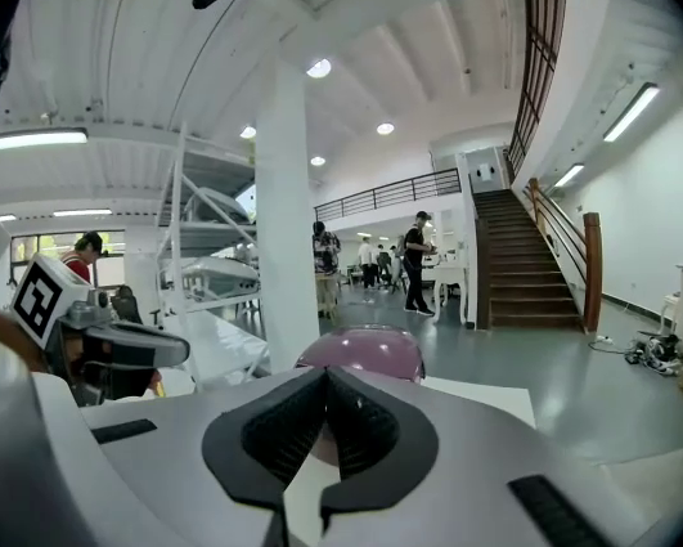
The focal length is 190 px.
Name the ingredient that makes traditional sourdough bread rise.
A sourdough starter with wild yeast.
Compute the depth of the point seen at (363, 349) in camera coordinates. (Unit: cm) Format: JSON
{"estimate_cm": 39}
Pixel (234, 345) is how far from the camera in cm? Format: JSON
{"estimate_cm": 130}
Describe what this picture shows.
A wide-angle view from behind a dark gripper shows a rounded purplish object in a large white-walled room with several people, metal shelving, a pillar and a staircase.
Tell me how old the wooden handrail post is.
I can't tell the age of the post from a photo.
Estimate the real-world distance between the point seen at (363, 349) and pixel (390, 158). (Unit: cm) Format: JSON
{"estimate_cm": 783}
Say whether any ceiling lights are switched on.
Yes, several are on.
